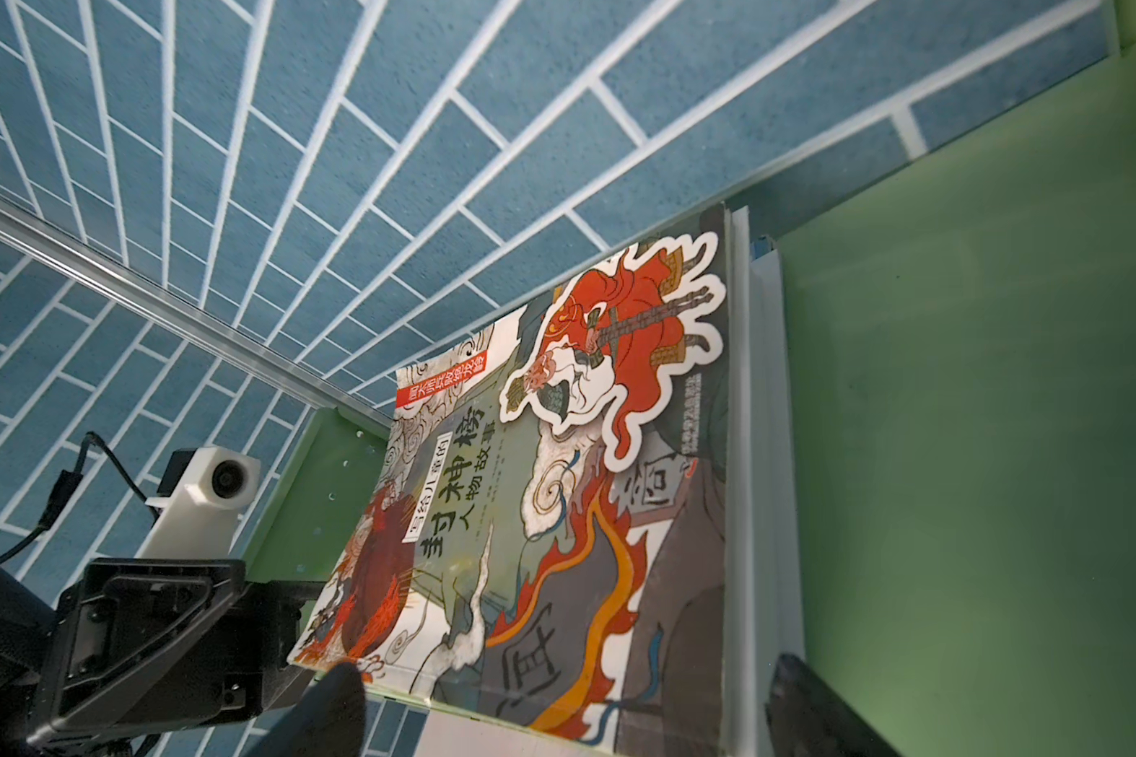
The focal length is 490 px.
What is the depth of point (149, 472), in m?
0.60
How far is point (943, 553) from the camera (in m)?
0.13
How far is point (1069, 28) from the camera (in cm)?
15.6
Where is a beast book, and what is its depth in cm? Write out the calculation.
Pixel: (524, 596)
Endpoints: (503, 722), (626, 248)
Size in pixels = √((626 - 503)² + (722 - 248)²) = 490 px
Actual size ≈ 17.6 cm
Distance from the camera = focal length × actual size / size in pixels = 490 × 17.6 / 490 = 17.6 cm
